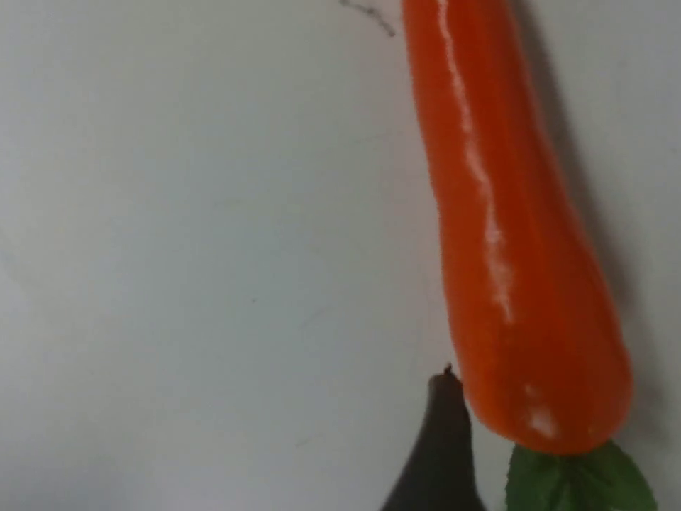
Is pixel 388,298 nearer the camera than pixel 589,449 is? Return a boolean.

False

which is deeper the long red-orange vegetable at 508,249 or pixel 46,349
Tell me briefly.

It's pixel 46,349.

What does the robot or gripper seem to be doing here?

It seems to be moving in close to an object lying on a surface, perhaps to pick it up.

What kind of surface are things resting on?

Things are resting on a plain, pale grey-white surface with a few faint marks.

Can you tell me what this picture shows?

A shiny red-orange object shaped like a carrot or long pepper, with a green end, lies on a pale surface next to a blurry dark shape that may be part of the gripper.

